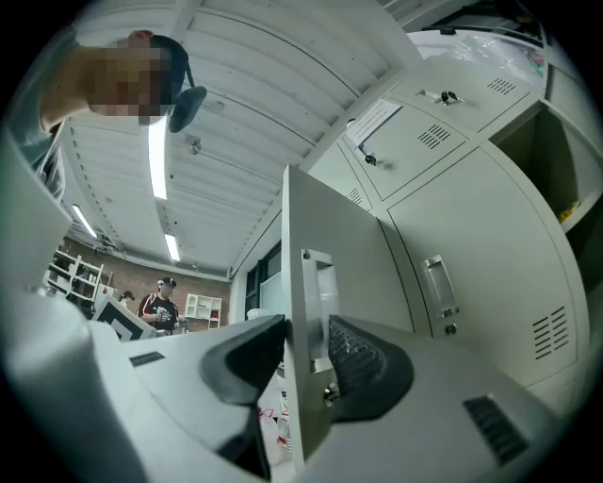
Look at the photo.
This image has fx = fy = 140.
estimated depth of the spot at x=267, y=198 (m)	2.20
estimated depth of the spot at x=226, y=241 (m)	3.08
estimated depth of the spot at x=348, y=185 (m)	0.44
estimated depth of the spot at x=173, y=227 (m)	2.40
